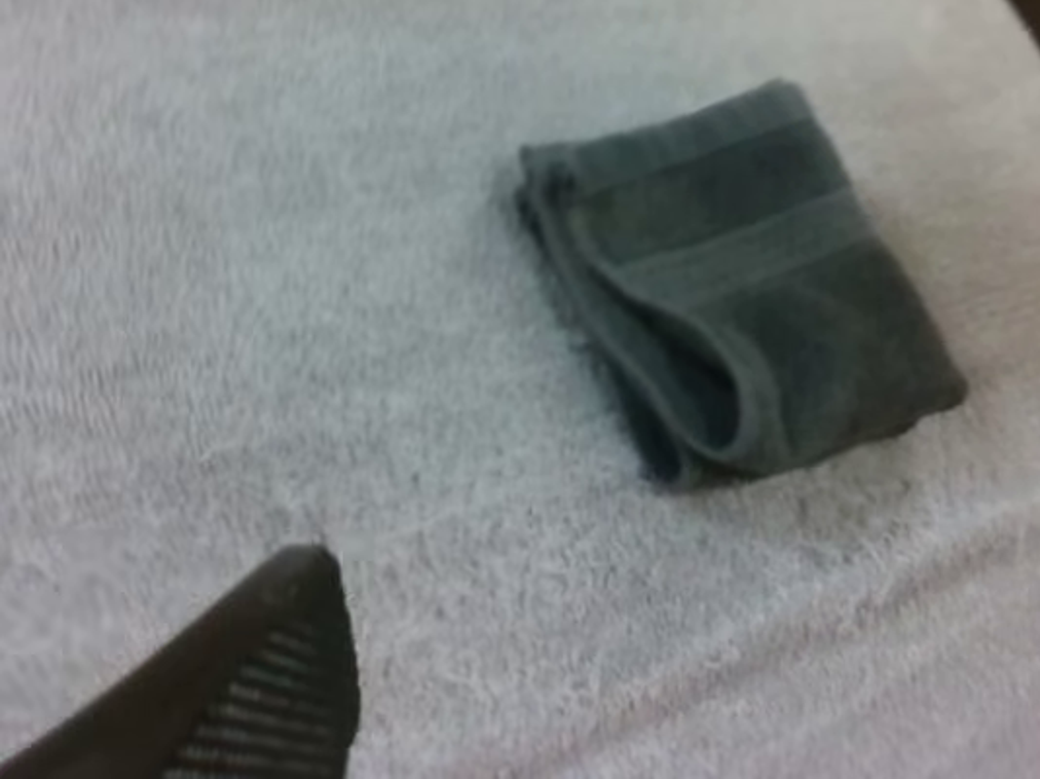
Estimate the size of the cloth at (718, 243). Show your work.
Physical span ≈ 14.3 cm
Edges: (662, 125), (821, 458)
Span in pixels = √((821 − 662)² + (458 − 125)²) = 369 px
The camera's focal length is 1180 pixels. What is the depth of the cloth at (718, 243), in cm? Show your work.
Depth = focal length × physical span / span in pixels = 1180 × 14.3 / 369 = 45.7 cm
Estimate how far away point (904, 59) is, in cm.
65.5
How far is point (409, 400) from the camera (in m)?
0.377
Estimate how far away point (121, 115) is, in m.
0.378
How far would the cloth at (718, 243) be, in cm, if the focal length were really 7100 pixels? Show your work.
Depth = focal length × physical span / span in pixels = 7100 × 14.3 / 369 = 275.1 cm
